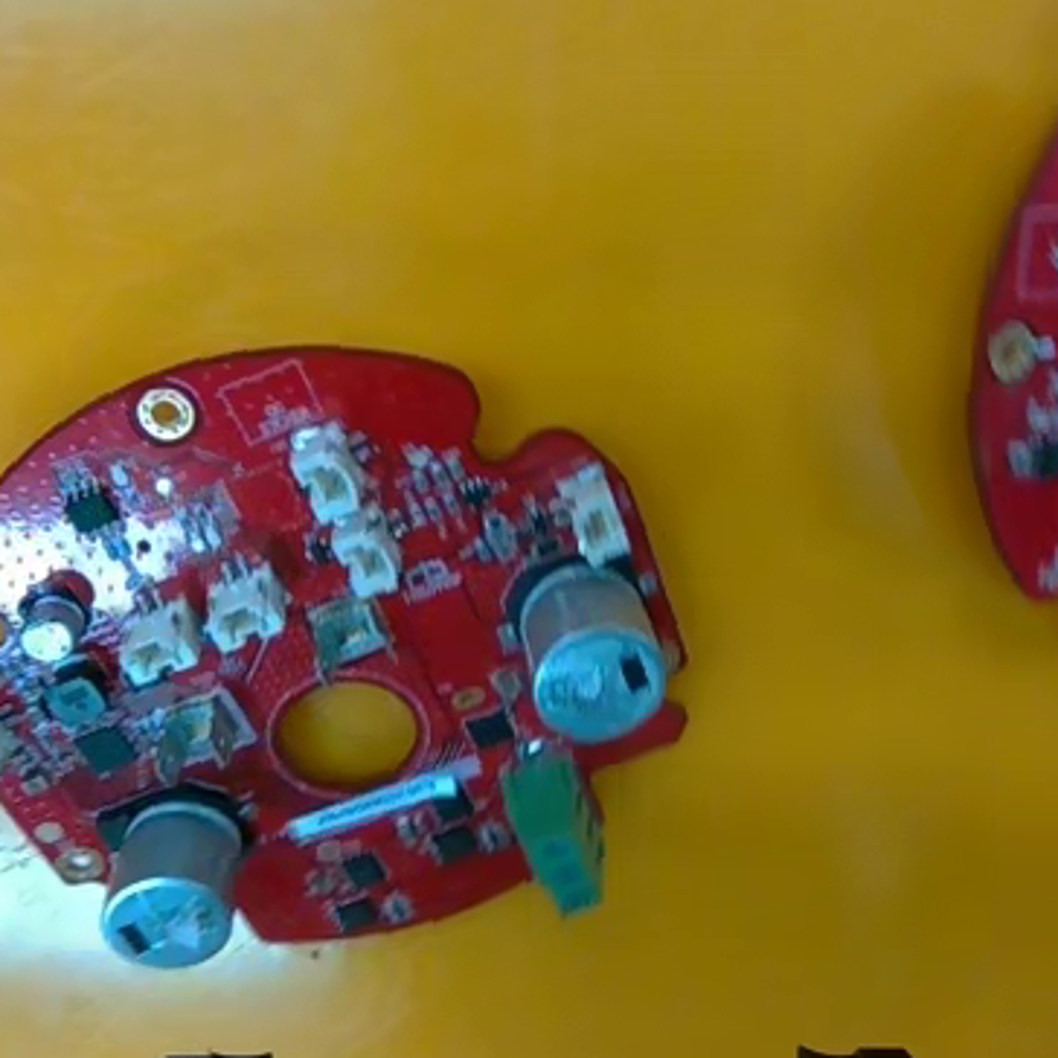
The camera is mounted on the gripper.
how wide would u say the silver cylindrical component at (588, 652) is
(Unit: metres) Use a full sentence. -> The silver cylindrical component at (588, 652) measures 0.015 m across.
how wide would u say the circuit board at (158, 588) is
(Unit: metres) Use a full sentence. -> The circuit board at (158, 588) measures 0.086 m across.
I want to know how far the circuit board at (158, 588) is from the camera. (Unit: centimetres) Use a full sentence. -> The circuit board at (158, 588) has a depth from the camera of 13.9 cm.
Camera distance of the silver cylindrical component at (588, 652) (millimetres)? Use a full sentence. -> Along the camera's viewing axis, the silver cylindrical component at (588, 652) is 131 mm out.
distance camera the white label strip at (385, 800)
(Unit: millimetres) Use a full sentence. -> Measured from the camera, the white label strip at (385, 800) is 158 mm away.
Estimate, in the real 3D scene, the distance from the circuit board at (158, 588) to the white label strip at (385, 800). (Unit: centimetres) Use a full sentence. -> The distance of the circuit board at (158, 588) from the white label strip at (385, 800) is about 4.4 cm.
